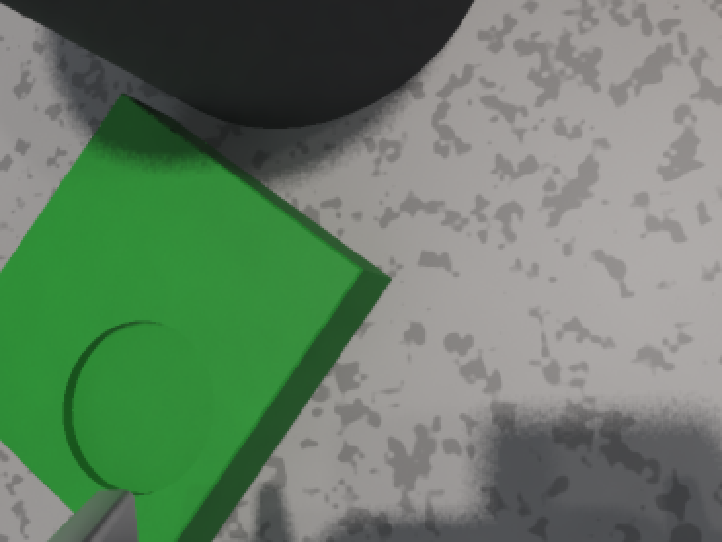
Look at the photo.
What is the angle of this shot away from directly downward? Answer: 21 deg
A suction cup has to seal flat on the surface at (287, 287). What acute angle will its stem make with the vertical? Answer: 0 deg
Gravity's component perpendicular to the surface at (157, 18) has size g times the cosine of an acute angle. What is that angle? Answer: 90 deg
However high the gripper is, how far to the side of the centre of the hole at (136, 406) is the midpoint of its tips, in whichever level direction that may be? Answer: 8 cm
